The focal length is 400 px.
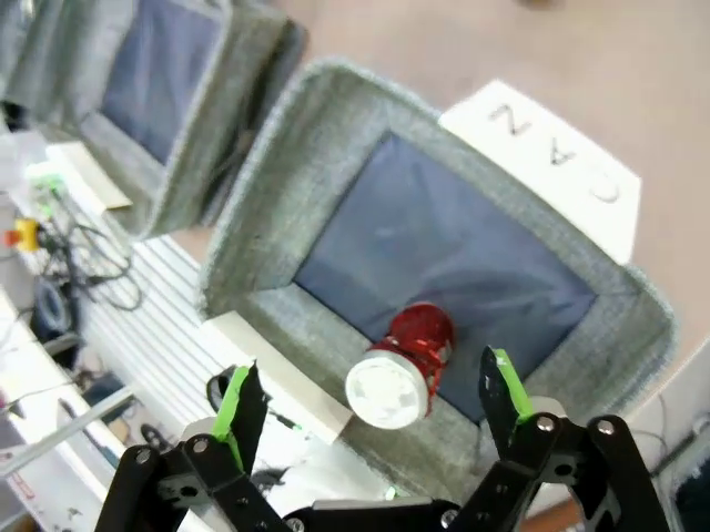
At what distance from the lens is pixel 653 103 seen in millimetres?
232

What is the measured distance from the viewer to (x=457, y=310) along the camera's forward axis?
325 mm

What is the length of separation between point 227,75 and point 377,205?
155mm

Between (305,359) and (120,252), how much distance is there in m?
0.505

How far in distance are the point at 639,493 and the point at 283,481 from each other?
16.03 inches

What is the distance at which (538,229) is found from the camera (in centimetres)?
28.1

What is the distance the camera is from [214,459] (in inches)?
3.53

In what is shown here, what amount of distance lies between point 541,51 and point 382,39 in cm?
12.9

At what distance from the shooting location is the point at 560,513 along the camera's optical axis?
125.5cm

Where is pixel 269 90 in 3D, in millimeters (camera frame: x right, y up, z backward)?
(-74, 158, -319)

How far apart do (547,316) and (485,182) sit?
0.385ft

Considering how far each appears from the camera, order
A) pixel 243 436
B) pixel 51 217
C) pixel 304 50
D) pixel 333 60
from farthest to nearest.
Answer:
pixel 51 217
pixel 304 50
pixel 333 60
pixel 243 436

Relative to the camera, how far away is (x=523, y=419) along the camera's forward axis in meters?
0.097

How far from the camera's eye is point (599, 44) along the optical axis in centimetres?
23.5

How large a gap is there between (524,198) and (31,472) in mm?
1136

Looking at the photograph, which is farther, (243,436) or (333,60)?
(333,60)

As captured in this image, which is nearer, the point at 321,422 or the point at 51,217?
the point at 321,422

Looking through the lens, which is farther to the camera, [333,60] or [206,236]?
[206,236]

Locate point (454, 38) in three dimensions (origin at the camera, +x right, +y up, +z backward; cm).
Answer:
(7.8, 18.5, -27.4)

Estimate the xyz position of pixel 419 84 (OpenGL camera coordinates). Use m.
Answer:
(0.051, 0.149, -0.294)

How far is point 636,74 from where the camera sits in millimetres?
231

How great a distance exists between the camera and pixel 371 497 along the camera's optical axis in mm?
417

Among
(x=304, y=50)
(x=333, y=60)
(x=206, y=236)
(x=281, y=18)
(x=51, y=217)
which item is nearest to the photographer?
(x=333, y=60)
